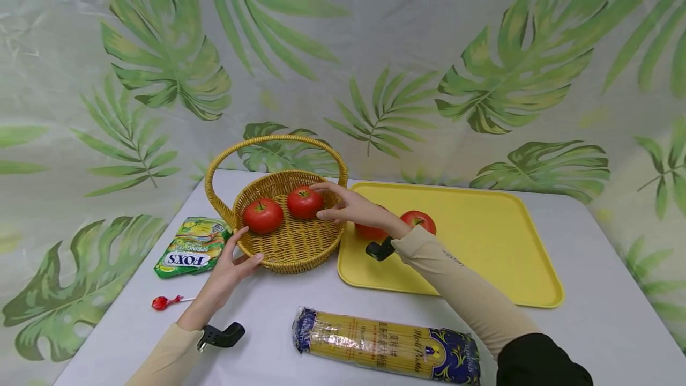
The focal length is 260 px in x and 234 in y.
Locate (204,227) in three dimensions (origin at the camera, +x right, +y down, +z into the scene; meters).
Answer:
(-0.293, 0.080, 0.568)

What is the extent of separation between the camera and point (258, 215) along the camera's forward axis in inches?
21.09

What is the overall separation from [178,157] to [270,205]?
0.866 ft

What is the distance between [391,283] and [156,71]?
2.128ft

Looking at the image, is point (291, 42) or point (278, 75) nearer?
point (291, 42)

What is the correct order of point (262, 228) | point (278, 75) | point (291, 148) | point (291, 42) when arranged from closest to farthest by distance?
1. point (291, 42)
2. point (278, 75)
3. point (262, 228)
4. point (291, 148)

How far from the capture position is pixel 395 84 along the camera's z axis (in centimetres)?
46.1

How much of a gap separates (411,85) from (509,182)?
0.407 m

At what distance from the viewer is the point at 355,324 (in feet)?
1.435

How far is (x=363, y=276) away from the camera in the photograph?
513 mm

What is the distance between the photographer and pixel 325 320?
441mm

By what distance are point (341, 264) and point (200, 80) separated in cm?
48.7

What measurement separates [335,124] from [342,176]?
15.3 cm

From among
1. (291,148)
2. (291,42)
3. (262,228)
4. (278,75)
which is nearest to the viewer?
(291,42)

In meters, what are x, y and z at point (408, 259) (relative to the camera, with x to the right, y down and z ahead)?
(0.104, 0.107, 0.383)

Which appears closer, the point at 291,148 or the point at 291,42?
the point at 291,42

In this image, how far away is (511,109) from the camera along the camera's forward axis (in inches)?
18.99

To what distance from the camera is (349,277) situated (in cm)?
51.1

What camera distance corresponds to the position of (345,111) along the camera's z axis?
53.3cm

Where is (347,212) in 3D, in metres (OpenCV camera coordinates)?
(0.015, 0.033, 0.422)

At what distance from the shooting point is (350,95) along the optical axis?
1.632 ft

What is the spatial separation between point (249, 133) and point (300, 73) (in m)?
0.219

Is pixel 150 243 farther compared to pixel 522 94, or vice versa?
pixel 150 243
